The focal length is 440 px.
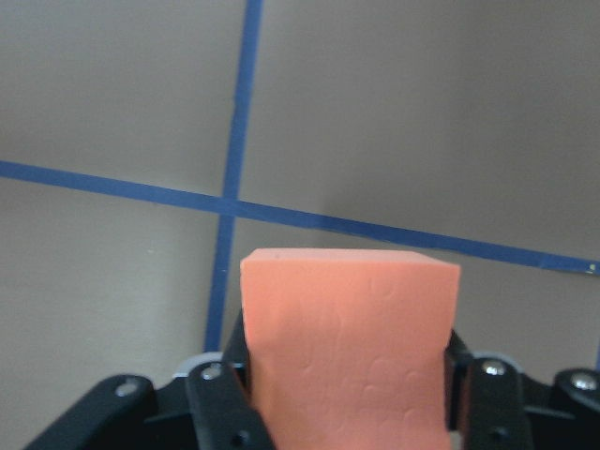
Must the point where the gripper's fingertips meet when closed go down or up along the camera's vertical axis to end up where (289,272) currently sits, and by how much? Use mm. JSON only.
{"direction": "up", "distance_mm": 25}

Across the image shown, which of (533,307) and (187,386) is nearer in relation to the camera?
(187,386)

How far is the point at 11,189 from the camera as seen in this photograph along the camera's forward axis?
26.3 cm

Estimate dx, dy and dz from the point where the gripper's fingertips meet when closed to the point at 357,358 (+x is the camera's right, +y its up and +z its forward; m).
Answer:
(0.002, 0.002, -0.039)

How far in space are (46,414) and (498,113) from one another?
0.33 metres

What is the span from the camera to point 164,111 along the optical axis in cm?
26.2

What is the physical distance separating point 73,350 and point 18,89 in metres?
0.16

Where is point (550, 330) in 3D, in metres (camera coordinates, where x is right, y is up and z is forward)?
(0.149, -0.066, 0.269)

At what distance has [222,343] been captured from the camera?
0.879 feet

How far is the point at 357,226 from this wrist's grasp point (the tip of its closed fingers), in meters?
0.11

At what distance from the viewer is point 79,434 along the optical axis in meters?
0.09

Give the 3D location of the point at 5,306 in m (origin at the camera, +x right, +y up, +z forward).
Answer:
(-0.184, -0.050, 0.266)

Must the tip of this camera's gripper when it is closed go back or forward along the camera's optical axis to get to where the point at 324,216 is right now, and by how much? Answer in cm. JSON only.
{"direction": "forward", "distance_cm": 10.6}

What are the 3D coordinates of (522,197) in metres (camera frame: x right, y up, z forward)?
(0.130, 0.016, 0.266)

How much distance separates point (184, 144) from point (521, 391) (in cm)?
22.0

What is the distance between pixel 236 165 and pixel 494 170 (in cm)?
15.5

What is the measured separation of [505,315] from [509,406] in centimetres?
19.5

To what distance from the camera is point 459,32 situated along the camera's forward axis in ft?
0.86

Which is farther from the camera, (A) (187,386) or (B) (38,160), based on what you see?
(B) (38,160)

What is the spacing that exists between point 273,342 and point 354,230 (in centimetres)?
15.2

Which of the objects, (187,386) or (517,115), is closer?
(187,386)

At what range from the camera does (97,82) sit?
26.0 centimetres

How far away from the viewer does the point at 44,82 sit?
26.0 cm

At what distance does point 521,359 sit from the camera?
270 mm

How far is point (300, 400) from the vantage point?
0.12 m
